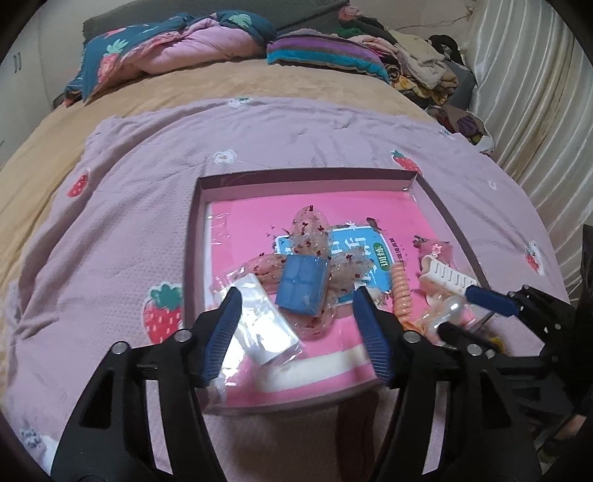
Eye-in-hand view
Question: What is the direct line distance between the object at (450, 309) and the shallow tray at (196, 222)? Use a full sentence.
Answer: A string stretched from the object at (450, 309) to the shallow tray at (196, 222) would measure 10.1 in.

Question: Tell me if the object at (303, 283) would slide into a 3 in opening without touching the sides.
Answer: yes

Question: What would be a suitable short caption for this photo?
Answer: Robotic grippers at a tray of small accessories on a bed.

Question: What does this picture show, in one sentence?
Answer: A pink-bottomed tray of small items, including a sheer bow and a blue block-like object, sits on a bed with a lilac strawberry-patterned cover, with black and blue gripper fingers reaching in from the front.

